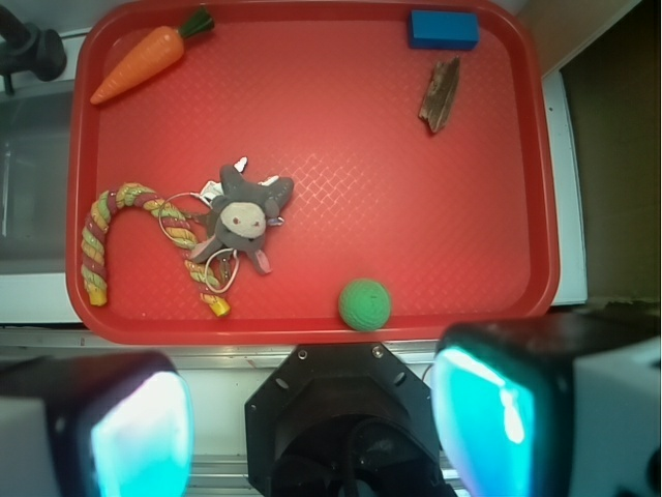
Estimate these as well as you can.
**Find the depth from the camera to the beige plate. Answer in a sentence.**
I don't see a beige plate.

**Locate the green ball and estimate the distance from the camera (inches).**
<364, 302>, 10.1 in

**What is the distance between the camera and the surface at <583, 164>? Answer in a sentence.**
It's 11.8 in away.

